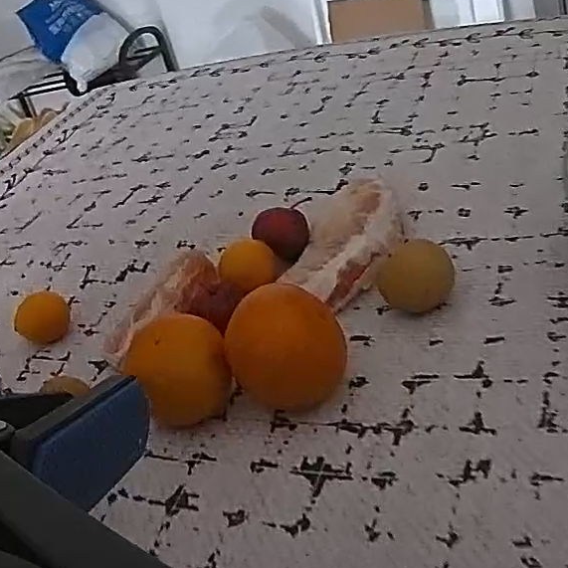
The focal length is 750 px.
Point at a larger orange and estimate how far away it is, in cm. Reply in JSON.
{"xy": [285, 339], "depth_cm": 23.0}
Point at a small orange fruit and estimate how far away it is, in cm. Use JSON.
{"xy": [174, 357], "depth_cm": 23.7}
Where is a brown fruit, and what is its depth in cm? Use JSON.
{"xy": [280, 227], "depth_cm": 31.5}
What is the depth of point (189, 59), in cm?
205.0
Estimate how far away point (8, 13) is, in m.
2.09
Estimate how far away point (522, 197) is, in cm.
32.5
